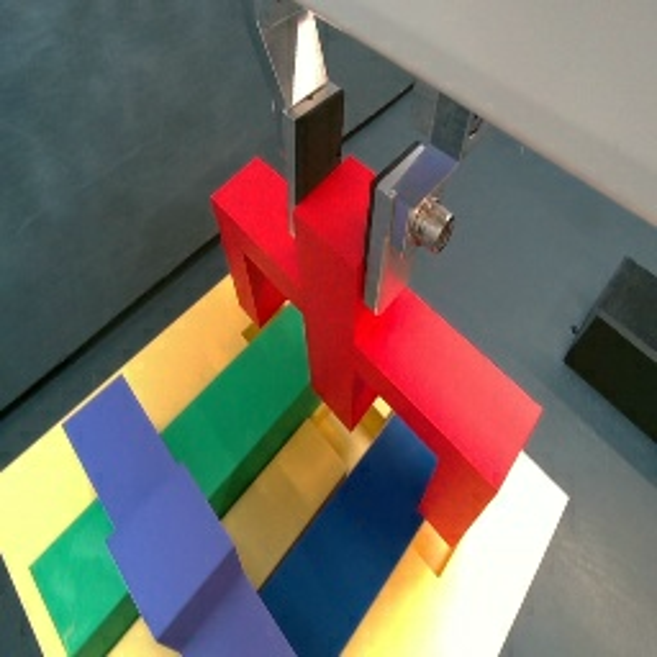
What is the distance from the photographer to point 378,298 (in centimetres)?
13.1

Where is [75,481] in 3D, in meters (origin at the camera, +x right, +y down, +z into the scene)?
(-0.133, 0.061, 0.217)

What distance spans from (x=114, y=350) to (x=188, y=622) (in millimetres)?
223

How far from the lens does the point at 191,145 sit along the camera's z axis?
13.63 inches

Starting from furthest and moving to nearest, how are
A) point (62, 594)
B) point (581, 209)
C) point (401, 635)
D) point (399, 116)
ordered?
1. point (399, 116)
2. point (581, 209)
3. point (401, 635)
4. point (62, 594)

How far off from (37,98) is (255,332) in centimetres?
20.1

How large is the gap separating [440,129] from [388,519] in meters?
0.14

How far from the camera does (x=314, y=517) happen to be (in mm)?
222

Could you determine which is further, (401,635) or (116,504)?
(401,635)

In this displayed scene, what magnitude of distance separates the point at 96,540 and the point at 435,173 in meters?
0.18

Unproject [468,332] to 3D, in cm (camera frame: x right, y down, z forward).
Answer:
(12.6, 0.1, 34.2)

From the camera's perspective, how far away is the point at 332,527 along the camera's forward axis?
18.5cm

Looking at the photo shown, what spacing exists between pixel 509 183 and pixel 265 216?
13.61 inches

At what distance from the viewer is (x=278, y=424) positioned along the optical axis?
21.4 cm

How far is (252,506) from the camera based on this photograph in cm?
21.6

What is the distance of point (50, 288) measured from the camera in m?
0.29

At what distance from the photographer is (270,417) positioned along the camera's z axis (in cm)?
20.9

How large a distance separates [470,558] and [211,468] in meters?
0.14

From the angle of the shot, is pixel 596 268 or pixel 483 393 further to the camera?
pixel 596 268

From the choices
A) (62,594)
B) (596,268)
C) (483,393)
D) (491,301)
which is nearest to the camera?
(483,393)

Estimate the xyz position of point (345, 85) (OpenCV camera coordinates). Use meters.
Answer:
(0.027, -0.201, 0.436)

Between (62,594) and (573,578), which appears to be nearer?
(62,594)

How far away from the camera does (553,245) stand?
39.4 cm
